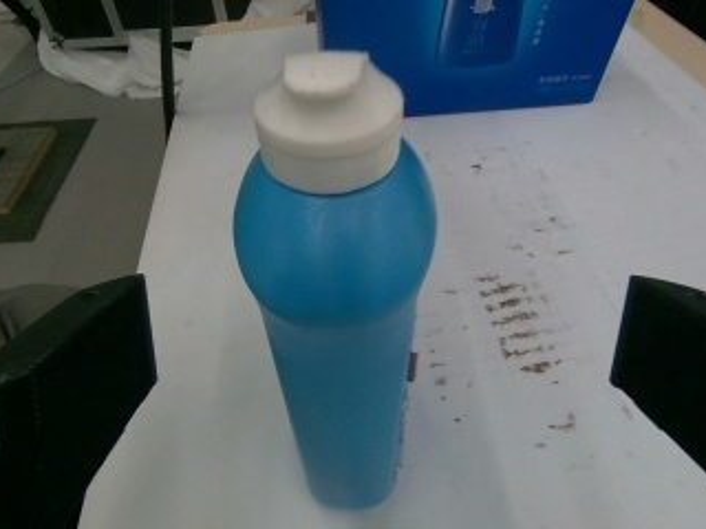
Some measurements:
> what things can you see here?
blue bottle with white cap, blue box, white tabletop, black gripper fingers
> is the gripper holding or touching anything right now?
no, its fingers are open and not touching anything.
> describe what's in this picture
a blue bottle with a white cap stands on a stained white surface between two open black gripper fingers, with a blue box behind it.
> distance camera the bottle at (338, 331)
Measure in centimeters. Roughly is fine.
The depth of the bottle at (338, 331) is 11 cm.
